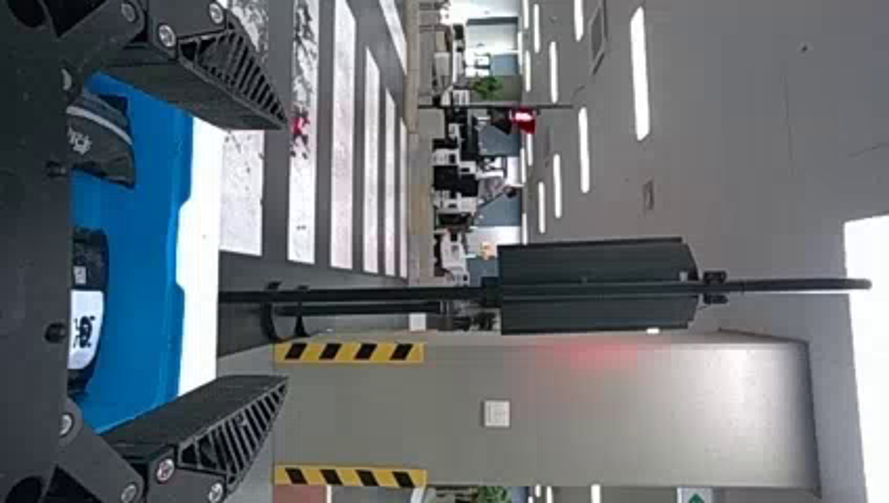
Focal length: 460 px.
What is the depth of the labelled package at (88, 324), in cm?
40.0
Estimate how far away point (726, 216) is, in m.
2.88
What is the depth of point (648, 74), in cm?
408.5
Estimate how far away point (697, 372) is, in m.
2.31
